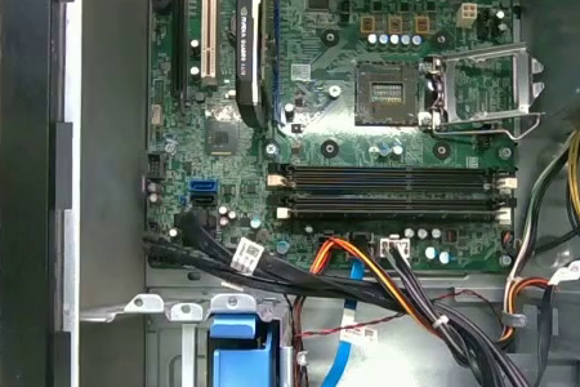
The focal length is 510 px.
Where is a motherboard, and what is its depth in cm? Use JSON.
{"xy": [330, 88], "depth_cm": 33.9}
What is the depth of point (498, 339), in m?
0.318
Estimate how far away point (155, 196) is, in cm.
32.8
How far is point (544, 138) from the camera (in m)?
0.353
